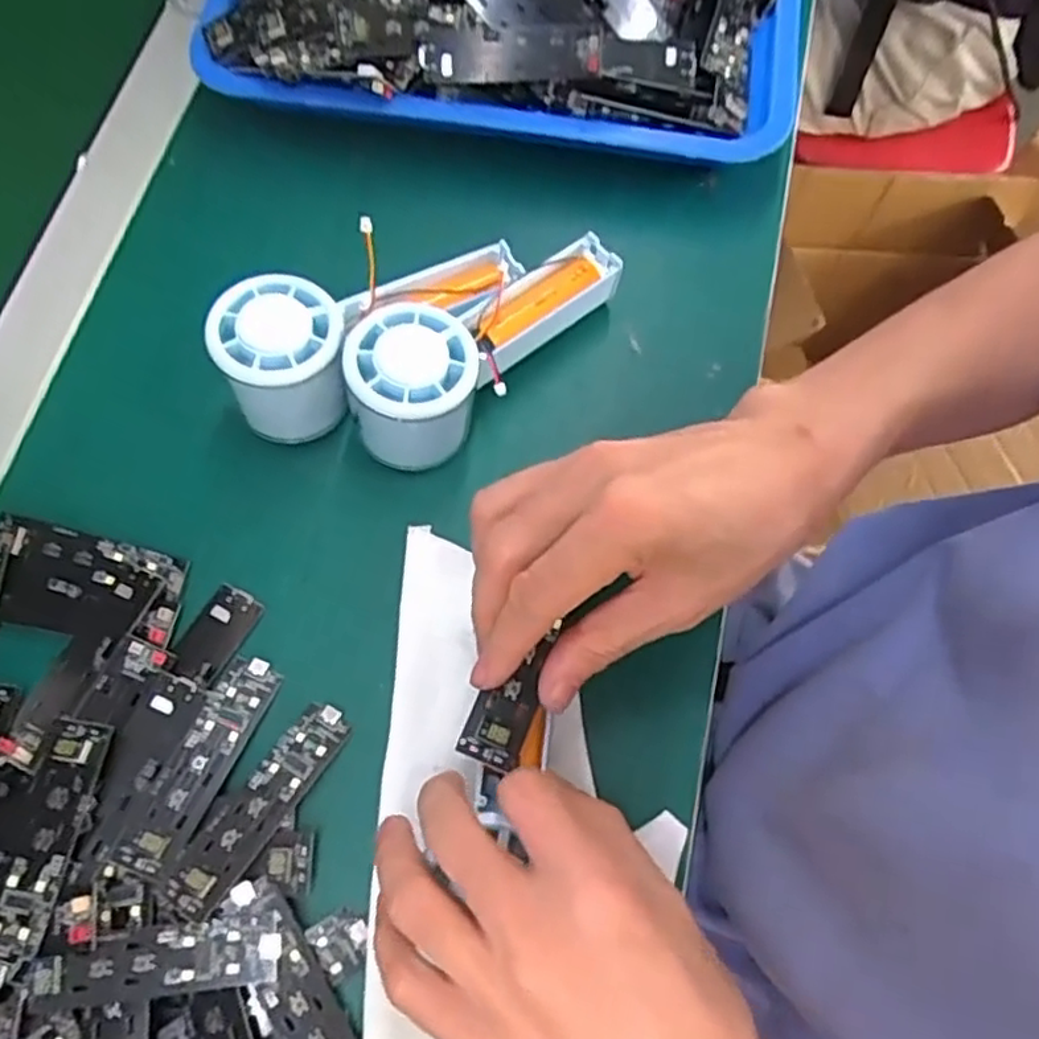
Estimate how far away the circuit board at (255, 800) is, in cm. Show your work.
Edge pixels: (335, 707), (173, 915)
Actual size ≈ 10.6 cm
Apparent size = √((335 - 173)² + (915 - 707)²) = 264 px
Focal length ≈ 790 px
Depth = focal length · actual size / apparent size = 790 · 10.6 / 264 = 31.7 cm
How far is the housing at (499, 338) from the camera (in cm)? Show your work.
Edge pixels: (344, 373), (622, 268)
Actual size ≈ 14.2 cm
Apparent size = √((622 - 344)² + (373 - 268)²) = 297 px
Depth = focal length · actual size / apparent size = 790 · 14.2 / 297 = 37.8 cm
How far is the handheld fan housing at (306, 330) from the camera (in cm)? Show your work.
Edge pixels: (262, 437), (502, 240)
Actual size ≈ 14.9 cm
Apparent size = √((502 - 262)² + (437 - 240)²) = 310 px
Depth = focal length · actual size / apparent size = 790 · 14.9 / 310 = 38.0 cm
